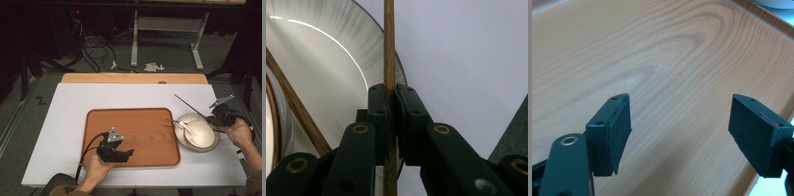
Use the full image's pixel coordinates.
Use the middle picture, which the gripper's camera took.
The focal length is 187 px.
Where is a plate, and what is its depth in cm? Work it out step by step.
Pixel: (334, 45)
Edge pixels: (283, 70), (369, 15)
Size in pixels = √((369 - 283)² + (70 - 15)²) = 102 px
Real size ≈ 7.0 cm
Depth = focal length · real size / size in pixels = 187 · 7.0 / 102 = 12.8 cm
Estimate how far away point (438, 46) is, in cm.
15.9
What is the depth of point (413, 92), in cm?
9.6
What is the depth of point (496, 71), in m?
0.164
